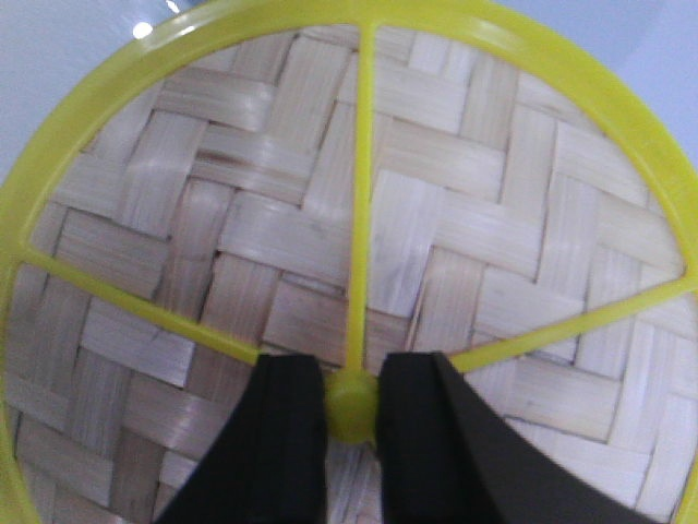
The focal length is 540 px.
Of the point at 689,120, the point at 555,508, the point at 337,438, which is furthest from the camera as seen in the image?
the point at 689,120

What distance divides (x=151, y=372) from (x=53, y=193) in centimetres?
5.6

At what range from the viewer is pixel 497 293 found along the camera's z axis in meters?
0.14

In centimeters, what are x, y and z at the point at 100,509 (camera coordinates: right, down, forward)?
(-5.9, 6.3, 13.1)

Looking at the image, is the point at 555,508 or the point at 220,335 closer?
the point at 555,508

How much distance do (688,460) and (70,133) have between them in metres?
0.18

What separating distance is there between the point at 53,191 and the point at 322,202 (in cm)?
7.3

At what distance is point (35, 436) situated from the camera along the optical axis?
13.7 centimetres

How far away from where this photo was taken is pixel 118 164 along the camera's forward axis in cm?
14.4

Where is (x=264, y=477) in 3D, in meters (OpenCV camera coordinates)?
(-0.012, 0.035, 0.082)

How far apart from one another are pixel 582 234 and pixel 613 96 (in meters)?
0.04

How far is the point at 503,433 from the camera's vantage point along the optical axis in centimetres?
8.8

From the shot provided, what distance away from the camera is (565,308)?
5.41 inches

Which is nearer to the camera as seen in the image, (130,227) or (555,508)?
(555,508)

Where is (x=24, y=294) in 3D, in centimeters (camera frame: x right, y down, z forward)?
(-8.4, 1.2, 14.3)

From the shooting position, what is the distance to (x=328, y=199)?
5.43 inches

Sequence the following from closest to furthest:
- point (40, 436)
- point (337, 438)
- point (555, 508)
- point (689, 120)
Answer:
1. point (555, 508)
2. point (337, 438)
3. point (40, 436)
4. point (689, 120)

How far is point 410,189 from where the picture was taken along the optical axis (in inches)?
5.47

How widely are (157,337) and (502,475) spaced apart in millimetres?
91

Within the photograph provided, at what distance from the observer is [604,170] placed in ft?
0.49

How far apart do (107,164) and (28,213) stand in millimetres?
24

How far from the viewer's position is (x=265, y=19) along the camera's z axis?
14.9cm

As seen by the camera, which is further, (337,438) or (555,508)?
(337,438)
